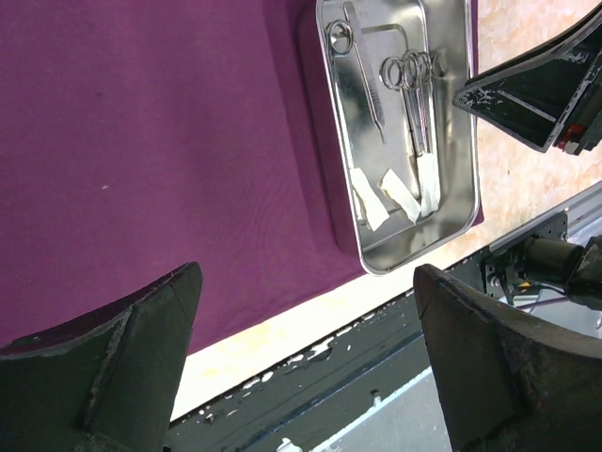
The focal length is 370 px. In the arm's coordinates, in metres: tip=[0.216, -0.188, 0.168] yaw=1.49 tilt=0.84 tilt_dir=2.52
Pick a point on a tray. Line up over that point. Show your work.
Tray: at (435, 27)
Going straight down, the gripper lands at: (209, 221)
Offset right in the image ≈ 0.219 m
Offset up in the image ≈ 0.169 m
Image right, in the arm's axes = (cos(yaw), sin(yaw)) = (cos(1.49), sin(1.49)) = (0.081, 0.997)
Image up, in the arm's axes = (-sin(yaw), cos(yaw)) = (-0.997, 0.081)
Move = offset right × image right + offset up × image up = 0.219 × (0.081, 0.997) + 0.169 × (-0.997, 0.081) = (-0.151, 0.232) m
Target = tip + move = (0.216, -0.188) + (-0.151, 0.232) = (0.065, 0.044) m
Distance to move = √((-0.151)² + 0.232²) = 0.277 m
Lined up before the move (within 0.02 m)? 0.277 ≥ 0.02, so no
